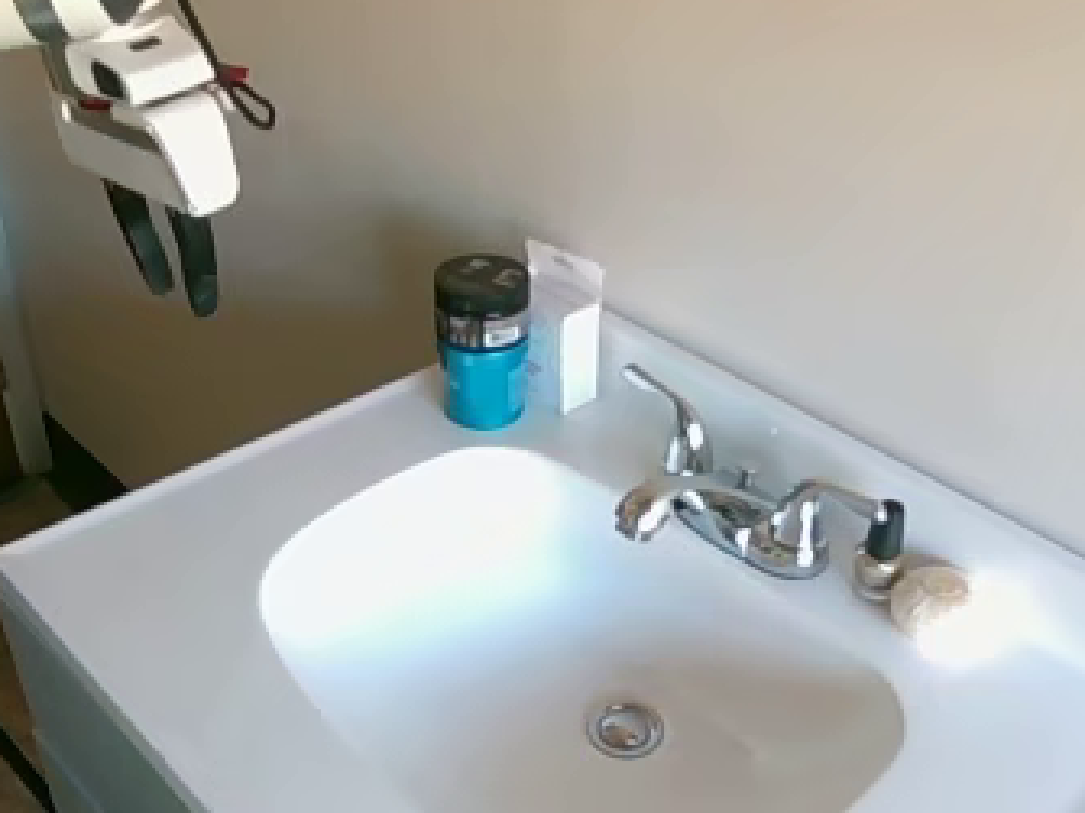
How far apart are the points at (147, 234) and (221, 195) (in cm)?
14.0
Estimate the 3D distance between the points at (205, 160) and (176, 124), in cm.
2.9
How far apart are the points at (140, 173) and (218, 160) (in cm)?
7.4
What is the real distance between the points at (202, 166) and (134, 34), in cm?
9.6
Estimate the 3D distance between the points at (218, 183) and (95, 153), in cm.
14.3
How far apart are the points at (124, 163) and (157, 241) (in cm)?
8.6
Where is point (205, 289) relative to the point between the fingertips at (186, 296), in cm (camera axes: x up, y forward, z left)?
0.1, -3.3, -2.5
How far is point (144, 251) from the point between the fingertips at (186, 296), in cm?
4.6
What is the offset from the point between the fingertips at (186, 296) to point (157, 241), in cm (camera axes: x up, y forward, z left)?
4.2, -0.4, 2.1
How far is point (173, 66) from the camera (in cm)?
81.2
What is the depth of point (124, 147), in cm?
87.6
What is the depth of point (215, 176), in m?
0.840
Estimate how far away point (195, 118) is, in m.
0.824
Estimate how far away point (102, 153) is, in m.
0.913
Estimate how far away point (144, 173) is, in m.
0.871
